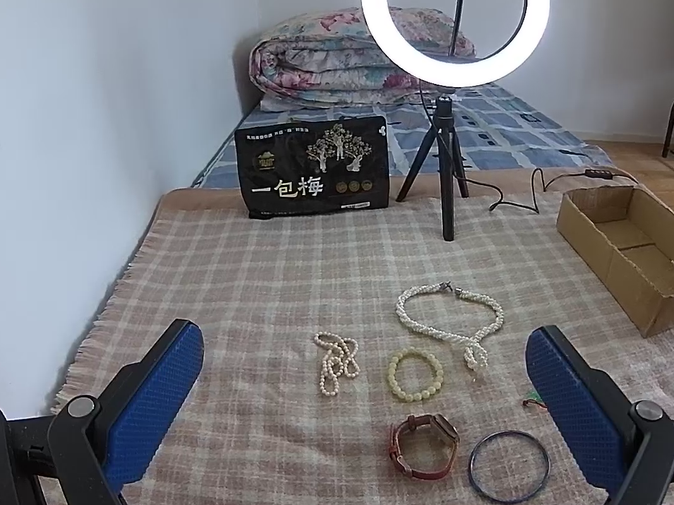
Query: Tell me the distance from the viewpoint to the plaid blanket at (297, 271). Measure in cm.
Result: That's 50 cm.
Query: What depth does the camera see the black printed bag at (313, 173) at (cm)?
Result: It's roughly 60 cm from the lens.
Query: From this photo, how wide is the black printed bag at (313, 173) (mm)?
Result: That'd be about 145 mm.
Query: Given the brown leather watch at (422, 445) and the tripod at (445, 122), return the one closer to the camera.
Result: It's the brown leather watch.
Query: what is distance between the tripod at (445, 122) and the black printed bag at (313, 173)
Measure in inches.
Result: They're about 8 in apart.
